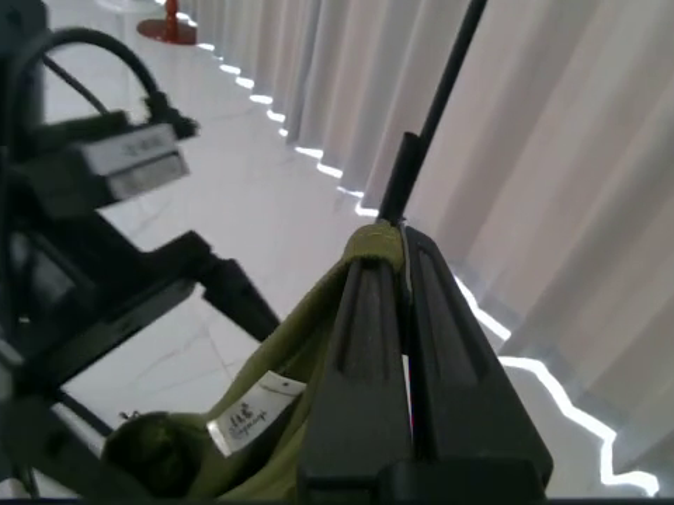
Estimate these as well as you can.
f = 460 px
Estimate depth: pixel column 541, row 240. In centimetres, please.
125.2

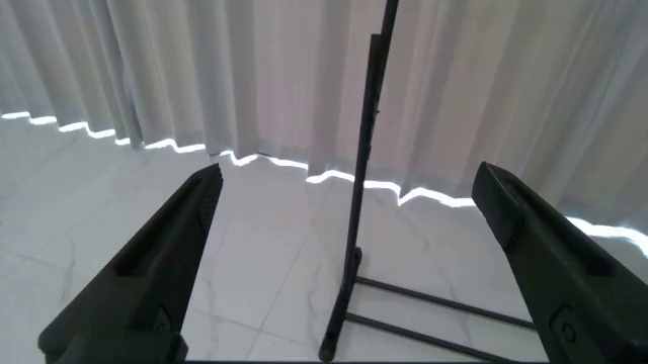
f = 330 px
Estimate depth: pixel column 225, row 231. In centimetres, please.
118.6

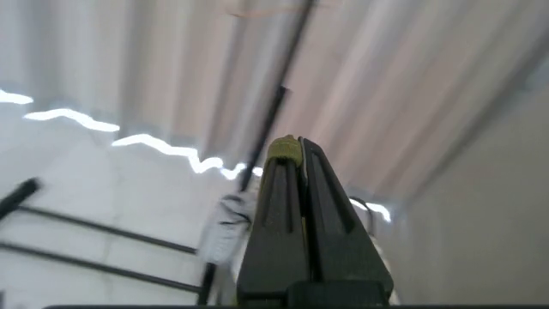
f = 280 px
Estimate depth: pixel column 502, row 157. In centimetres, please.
105.0

